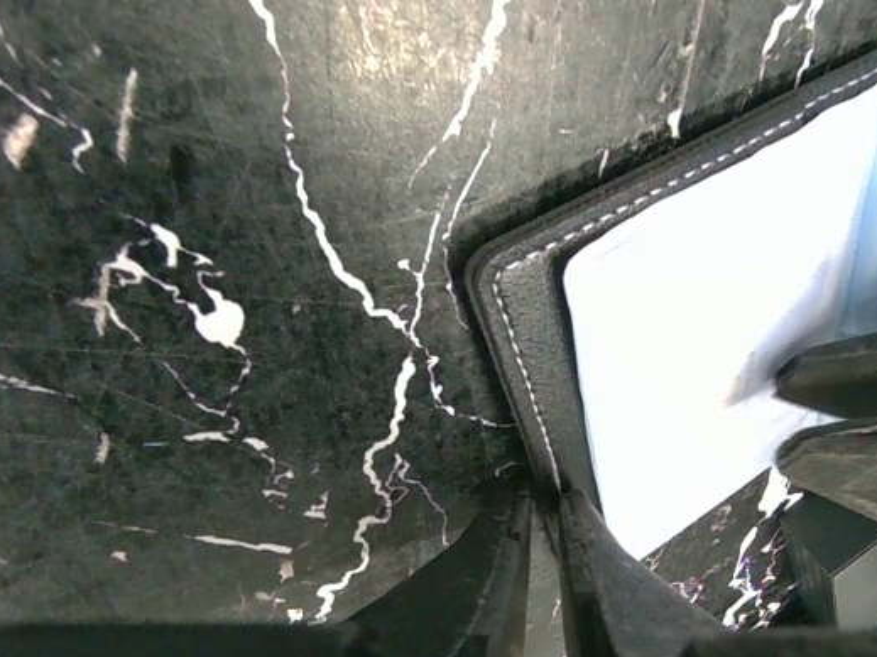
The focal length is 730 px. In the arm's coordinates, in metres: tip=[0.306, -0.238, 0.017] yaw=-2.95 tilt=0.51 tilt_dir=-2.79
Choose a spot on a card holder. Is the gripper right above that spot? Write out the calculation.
Card holder: at (516, 321)
Going straight down, the gripper lands at: (539, 498)
Error right in the picture: about -0.005 m
Error up in the picture: about 0.050 m
Picture right, in the arm's axes = (cos(yaw), sin(yaw)) = (cos(-2.95), sin(-2.95)) = (-0.982, -0.190)
Picture up, in the arm's axes = (-sin(yaw), cos(yaw)) = (0.190, -0.982)
Move = error right * picture right + error up * picture up = -0.005 * (-0.982, -0.190) + 0.050 * (0.190, -0.982) = (0.014, -0.048) m
New position = tip + move = (0.306, -0.238) + (0.014, -0.048) = (0.320, -0.286) m
Distance to move = sqrt(0.014^2 + (-0.048)^2) = 0.050 m
Lined up (within 0.02 m)? 0.050 >= 0.02, so no
